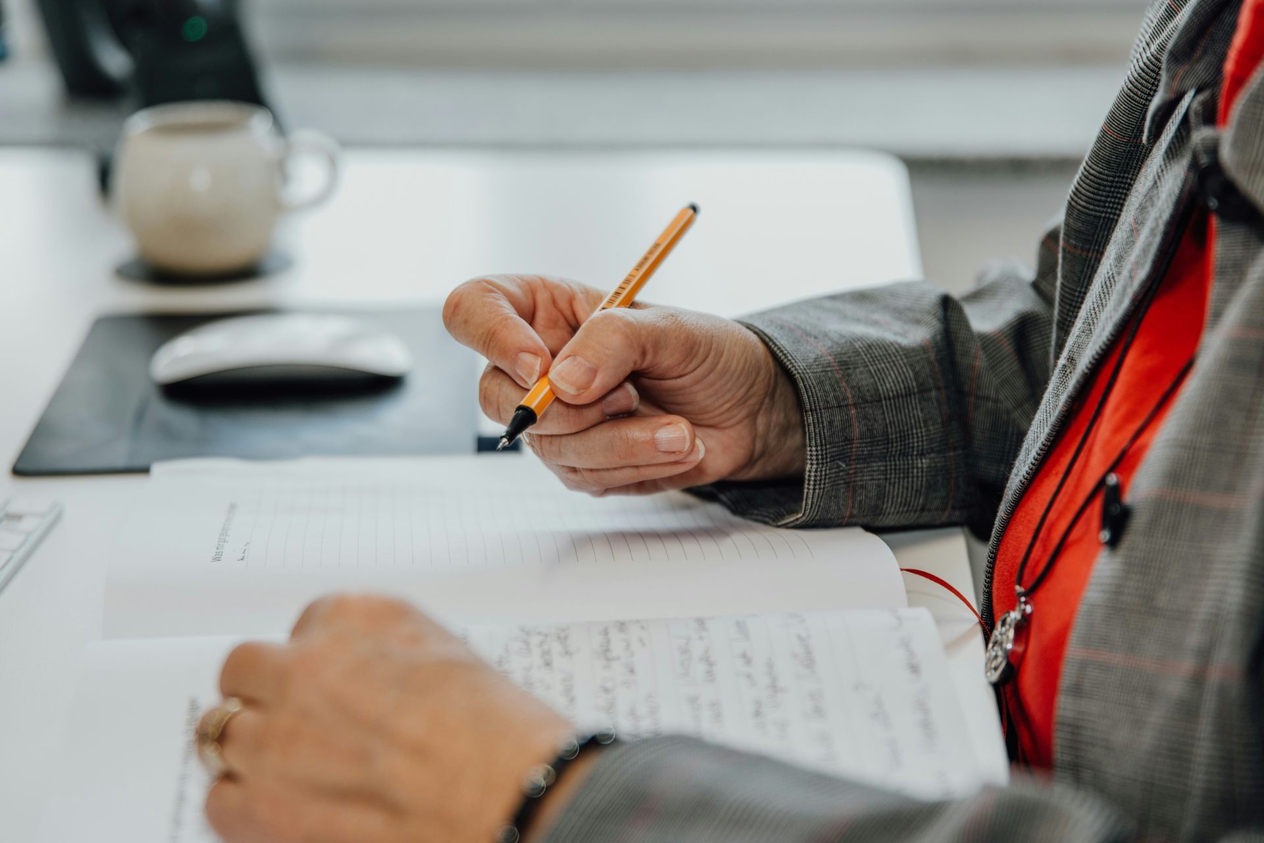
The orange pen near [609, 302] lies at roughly 59.2 centimetres from the camera.
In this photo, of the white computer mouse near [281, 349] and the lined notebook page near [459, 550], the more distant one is the white computer mouse.
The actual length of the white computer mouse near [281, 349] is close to 9.6 centimetres.
